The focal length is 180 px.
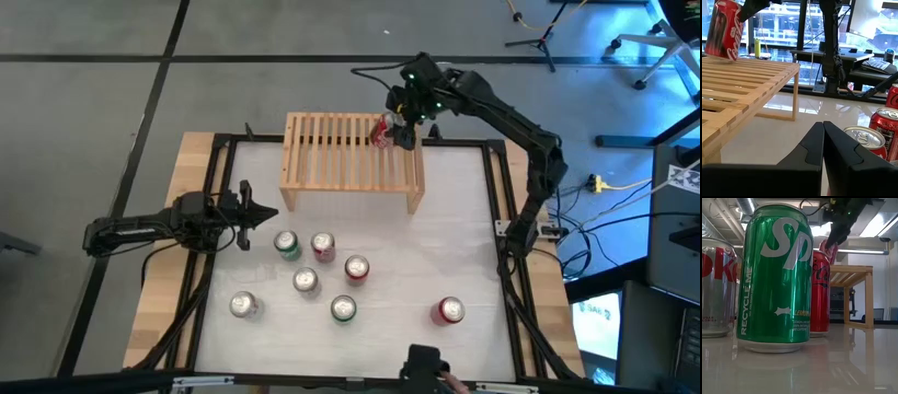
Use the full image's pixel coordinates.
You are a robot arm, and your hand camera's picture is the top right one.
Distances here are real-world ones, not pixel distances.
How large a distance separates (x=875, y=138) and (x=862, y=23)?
3.469 feet

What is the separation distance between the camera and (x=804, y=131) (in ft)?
1.55

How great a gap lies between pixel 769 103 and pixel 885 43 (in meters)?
3.23

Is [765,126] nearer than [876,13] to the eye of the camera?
Yes

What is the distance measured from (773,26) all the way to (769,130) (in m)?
2.92

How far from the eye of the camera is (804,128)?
48.7 centimetres

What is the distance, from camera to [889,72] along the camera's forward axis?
1.07m

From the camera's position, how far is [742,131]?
452 millimetres

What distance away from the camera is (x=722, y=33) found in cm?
37.1

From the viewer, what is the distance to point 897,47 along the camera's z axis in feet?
10.45

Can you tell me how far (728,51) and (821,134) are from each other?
0.36 m

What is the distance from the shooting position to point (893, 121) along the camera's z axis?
29.0cm

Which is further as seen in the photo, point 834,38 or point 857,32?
point 857,32

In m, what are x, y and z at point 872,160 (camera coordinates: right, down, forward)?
(0.025, 0.021, 0.060)

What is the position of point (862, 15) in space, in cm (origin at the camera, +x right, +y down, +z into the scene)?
(37.7, -50.1, 106.1)

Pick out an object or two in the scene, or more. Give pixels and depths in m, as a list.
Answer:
- slats (724, 69): 0.331 m

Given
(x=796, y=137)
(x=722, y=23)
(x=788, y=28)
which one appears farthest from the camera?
(x=788, y=28)

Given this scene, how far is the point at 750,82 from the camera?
258mm
